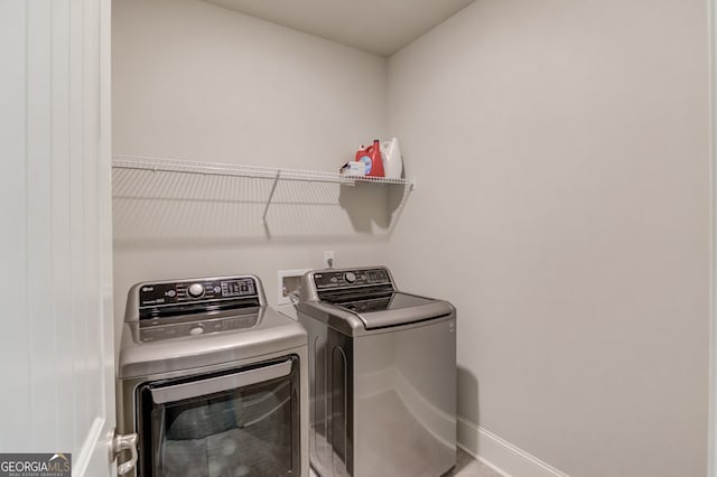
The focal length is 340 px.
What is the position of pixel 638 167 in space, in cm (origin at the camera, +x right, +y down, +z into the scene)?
(106, -27, 130)

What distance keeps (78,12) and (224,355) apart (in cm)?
103

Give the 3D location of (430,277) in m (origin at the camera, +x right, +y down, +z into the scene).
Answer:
(0.47, 0.25, 2.23)

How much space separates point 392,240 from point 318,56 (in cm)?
136

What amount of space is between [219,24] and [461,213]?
1764mm

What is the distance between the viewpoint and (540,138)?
1.61m

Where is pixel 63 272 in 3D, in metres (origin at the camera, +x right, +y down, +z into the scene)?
(-0.38, 0.04, 0.44)

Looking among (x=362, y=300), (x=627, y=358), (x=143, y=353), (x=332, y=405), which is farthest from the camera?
(x=362, y=300)

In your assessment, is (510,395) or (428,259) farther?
(428,259)

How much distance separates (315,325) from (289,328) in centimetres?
42

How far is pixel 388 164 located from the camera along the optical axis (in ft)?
7.70

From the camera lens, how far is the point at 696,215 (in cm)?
117

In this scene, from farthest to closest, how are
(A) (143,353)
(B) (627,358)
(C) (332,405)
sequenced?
(C) (332,405), (B) (627,358), (A) (143,353)

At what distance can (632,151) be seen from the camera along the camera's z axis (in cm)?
132

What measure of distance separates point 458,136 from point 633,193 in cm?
95

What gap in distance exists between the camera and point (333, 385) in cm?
164

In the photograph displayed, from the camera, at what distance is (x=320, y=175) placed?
2180mm

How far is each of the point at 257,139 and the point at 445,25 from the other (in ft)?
4.41

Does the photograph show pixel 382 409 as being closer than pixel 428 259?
Yes

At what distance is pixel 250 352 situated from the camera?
4.15ft

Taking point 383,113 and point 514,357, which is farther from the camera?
point 383,113

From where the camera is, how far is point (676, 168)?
1217 millimetres

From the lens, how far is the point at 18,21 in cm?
34
